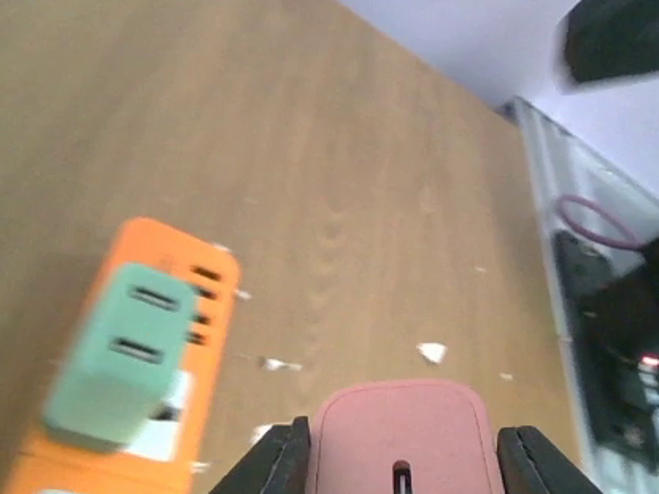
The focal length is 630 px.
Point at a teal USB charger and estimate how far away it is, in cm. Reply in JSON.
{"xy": [115, 378], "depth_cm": 16.1}
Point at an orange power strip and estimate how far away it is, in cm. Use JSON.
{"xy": [137, 482], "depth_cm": 19.1}
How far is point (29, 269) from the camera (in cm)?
24.1
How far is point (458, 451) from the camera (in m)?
0.088
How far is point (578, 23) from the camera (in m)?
0.109
